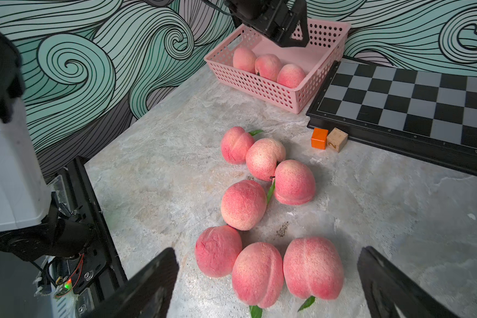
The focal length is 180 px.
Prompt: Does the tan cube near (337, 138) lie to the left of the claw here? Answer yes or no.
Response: No

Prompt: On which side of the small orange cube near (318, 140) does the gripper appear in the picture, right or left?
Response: left

